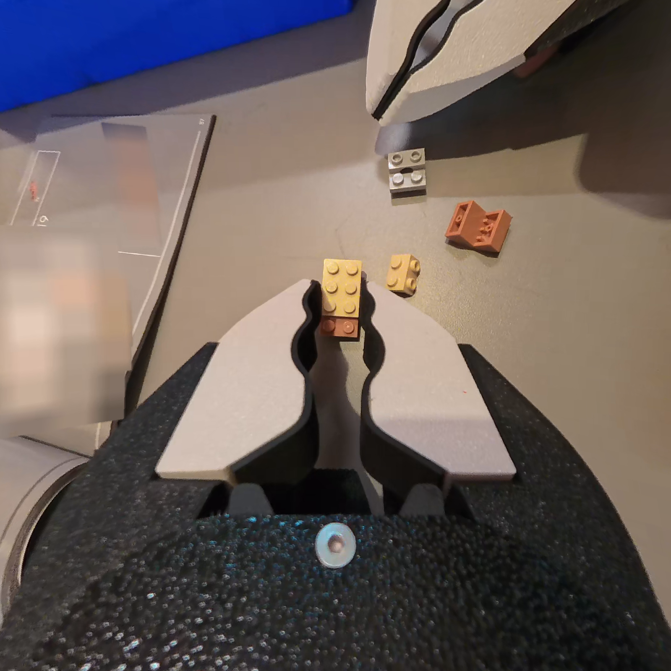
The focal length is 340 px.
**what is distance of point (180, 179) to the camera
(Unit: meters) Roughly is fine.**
Its depth is about 0.18 meters.

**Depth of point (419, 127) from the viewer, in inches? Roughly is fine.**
Somewhere near 6 inches.

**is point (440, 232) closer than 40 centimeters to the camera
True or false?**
true

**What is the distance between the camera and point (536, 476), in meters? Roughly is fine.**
The camera is 0.06 meters from point (536, 476).

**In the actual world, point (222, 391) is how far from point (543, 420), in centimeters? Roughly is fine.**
That's roughly 7 centimeters.

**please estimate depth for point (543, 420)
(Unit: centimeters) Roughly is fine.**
Around 7 centimeters.

